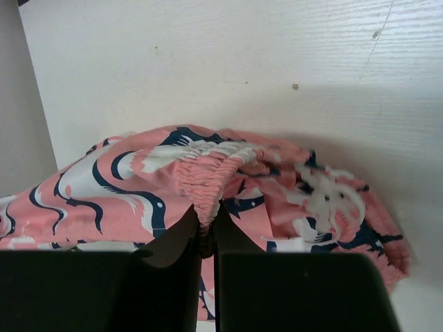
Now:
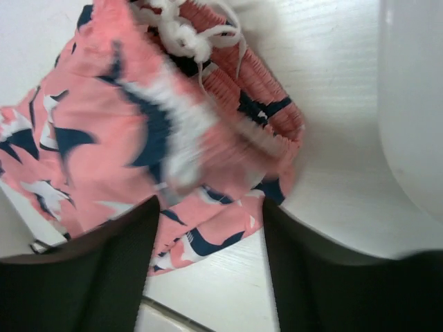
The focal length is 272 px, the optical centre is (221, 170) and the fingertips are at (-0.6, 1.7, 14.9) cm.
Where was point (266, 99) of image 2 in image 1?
[382, 231]
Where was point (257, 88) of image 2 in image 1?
[376, 223]
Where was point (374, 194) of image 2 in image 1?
out of view
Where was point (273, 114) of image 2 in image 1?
[386, 242]
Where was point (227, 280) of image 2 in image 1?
out of view
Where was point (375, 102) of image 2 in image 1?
out of view
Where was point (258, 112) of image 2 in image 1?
[376, 241]
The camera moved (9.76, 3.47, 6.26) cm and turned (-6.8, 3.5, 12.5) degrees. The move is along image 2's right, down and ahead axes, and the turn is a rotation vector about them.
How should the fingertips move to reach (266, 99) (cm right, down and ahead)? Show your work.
In image 1: (382, 231)
Lens distortion: small
Without the rotation = (382, 231) rotated by (6.8, -3.5, -12.5) degrees = (364, 164)
Shift in x = 364 - 266 = 98 px
Pixels from centre = 364 - 221 = 143 px
Depth = (focal length * move right - pixels from centre * move ahead) / shift = (272 * 9.76 - 143 * 6.26) / 98 = (2654.72 - 895.18) / 98 = 1759.54 / 98 = 18.0 cm
Right of the camera = (x - centre x) * depth / focal length = (266 - 221) * 18.0 / 272 = 3.0 cm
Down from the camera = (y - centre y) * depth / focal length = (99 - 170) * 18.0 / 272 = -4.7 cm
Offset = (right, down, depth) - fingertips = (3.0, -4.7, 18.0) - (-0.6, 1.7, 14.9) = (3.6, -6.4, 3.1) cm
Would closing now pinch that exact spot? no
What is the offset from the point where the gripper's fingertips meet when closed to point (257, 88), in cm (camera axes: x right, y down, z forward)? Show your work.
In image 1: (376, 223)
Lens distortion: small
Without the rotation = (376, 223) rotated by (6.8, -3.5, -12.5) degrees = (358, 158)
Shift in x = 358 - 257 = 101 px
Pixels from centre = 358 - 221 = 137 px
Depth = (focal length * move right - pixels from centre * move ahead) / shift = (272 * 9.76 - 137 * 6.26) / 101 = (2654.72 - 857.62) / 101 = 1797.1 / 101 = 17.8 cm
Right of the camera = (x - centre x) * depth / focal length = (257 - 221) * 17.8 / 272 = 2.4 cm
Down from the camera = (y - centre y) * depth / focal length = (88 - 170) * 17.8 / 272 = -5.4 cm
Offset = (right, down, depth) - fingertips = (2.4, -5.4, 17.8) - (-0.6, 1.7, 14.9) = (3.0, -7.1, 2.9) cm
Would closing now pinch that exact spot? no
